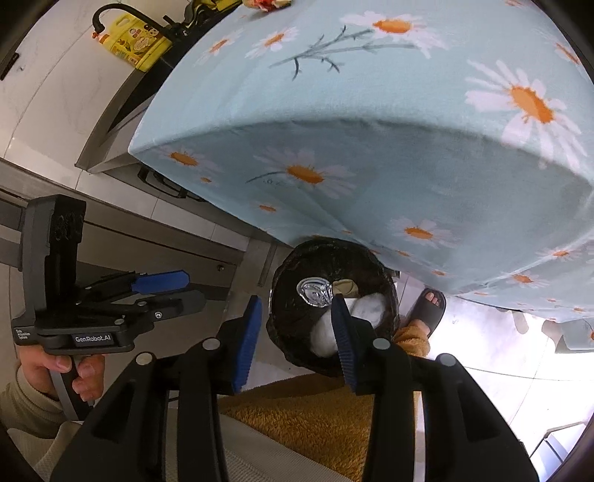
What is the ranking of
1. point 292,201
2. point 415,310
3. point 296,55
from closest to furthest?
1. point 296,55
2. point 292,201
3. point 415,310

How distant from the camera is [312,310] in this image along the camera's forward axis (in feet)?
1.552

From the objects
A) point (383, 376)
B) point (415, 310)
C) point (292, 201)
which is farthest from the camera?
point (415, 310)

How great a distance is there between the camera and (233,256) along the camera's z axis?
108.6cm

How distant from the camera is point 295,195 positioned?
7.21 inches

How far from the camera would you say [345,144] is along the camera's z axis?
8.4 cm

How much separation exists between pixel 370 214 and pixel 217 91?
5.25 inches

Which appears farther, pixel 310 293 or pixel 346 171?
pixel 310 293

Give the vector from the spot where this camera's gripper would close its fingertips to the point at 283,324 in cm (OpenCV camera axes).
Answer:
(-2.2, 11.8, 30.3)

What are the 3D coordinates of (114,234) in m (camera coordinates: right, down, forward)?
(-0.577, -0.039, 0.564)

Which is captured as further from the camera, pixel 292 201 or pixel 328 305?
pixel 328 305

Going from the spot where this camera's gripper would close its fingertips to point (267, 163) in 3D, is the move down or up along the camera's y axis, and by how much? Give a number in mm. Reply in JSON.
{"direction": "up", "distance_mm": 86}

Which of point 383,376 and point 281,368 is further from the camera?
point 281,368

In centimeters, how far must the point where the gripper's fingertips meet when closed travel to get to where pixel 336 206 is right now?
8.6

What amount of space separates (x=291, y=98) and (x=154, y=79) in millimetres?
675

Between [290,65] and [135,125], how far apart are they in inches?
9.24

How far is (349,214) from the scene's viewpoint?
7.12 inches

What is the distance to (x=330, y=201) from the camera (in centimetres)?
16.5

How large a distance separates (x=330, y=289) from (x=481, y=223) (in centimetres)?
37.3

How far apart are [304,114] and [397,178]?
51 millimetres

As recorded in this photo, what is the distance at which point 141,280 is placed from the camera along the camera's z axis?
18.0 centimetres

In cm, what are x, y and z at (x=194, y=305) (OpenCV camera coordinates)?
(-7.4, 4.4, 15.4)

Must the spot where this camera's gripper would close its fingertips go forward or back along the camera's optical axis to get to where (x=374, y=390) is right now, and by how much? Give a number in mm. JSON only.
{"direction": "back", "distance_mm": 64}

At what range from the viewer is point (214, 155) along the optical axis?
14.0 centimetres

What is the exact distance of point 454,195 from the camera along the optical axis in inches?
3.31

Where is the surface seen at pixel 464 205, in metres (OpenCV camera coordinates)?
(0.083, -0.020, 0.087)

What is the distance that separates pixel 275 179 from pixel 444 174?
4.40 inches
